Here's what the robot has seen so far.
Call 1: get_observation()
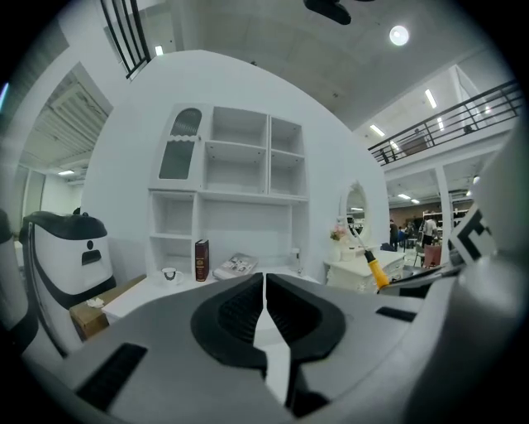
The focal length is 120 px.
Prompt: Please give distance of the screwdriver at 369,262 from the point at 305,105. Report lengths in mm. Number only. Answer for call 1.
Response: 1849

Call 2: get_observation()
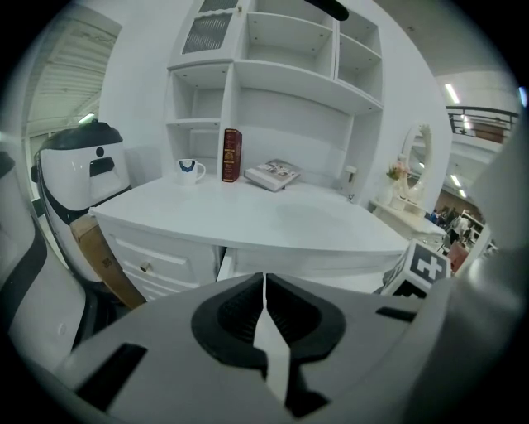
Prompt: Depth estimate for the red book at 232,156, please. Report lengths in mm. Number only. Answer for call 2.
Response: 498

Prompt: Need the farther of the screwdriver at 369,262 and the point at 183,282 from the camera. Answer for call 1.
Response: point at 183,282

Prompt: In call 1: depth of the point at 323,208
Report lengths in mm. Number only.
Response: 1161

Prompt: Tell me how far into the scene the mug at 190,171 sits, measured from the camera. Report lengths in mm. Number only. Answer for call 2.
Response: 407

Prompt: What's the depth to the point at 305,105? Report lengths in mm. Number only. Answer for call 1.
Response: 1266

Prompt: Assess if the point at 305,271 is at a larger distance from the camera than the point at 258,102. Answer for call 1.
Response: no

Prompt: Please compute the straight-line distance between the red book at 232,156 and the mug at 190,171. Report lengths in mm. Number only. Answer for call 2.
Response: 185

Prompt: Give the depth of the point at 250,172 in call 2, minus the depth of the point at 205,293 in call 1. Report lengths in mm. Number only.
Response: 465

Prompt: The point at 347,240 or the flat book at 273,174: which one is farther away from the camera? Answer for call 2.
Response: flat book at 273,174

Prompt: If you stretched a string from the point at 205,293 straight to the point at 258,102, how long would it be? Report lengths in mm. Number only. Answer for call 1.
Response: 1562

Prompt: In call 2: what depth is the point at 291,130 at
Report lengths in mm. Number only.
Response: 645

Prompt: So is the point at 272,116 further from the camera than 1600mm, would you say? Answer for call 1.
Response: no

